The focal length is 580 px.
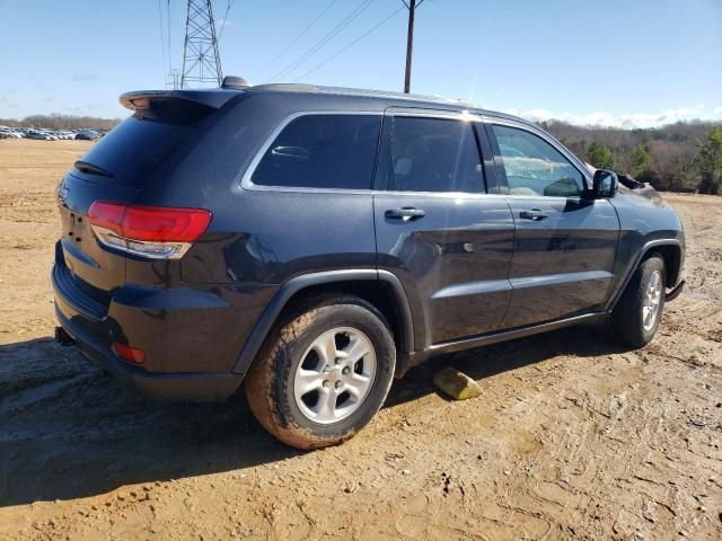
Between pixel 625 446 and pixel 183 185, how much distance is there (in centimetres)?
281

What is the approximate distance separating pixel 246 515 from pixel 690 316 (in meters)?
5.16

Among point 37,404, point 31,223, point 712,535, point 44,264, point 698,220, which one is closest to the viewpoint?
point 712,535

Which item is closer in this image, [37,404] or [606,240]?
[37,404]

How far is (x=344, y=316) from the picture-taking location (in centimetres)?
301

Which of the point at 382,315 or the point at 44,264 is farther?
the point at 44,264

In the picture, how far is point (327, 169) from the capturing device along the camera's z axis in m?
3.03

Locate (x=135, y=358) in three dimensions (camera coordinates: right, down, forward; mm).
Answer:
(-1028, 405, 2637)

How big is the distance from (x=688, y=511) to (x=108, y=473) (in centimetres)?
281

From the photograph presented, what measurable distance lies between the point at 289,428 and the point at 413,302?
97 centimetres

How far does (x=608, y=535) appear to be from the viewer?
2.57 m

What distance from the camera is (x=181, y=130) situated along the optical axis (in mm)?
2811

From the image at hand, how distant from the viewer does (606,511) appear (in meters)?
2.74

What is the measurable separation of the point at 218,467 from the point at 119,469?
0.48m

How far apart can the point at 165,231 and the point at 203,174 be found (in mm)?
327

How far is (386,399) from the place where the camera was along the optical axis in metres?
3.82

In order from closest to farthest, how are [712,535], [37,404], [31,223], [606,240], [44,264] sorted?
[712,535] → [37,404] → [606,240] → [44,264] → [31,223]

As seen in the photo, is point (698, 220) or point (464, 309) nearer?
point (464, 309)

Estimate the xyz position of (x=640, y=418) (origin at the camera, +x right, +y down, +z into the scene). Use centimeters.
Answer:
(178, 95, 369)

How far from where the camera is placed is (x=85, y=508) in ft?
8.46

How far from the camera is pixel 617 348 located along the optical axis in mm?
4957

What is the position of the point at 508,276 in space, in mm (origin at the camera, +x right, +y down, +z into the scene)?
(965, 41, 3781)

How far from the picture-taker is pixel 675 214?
505cm
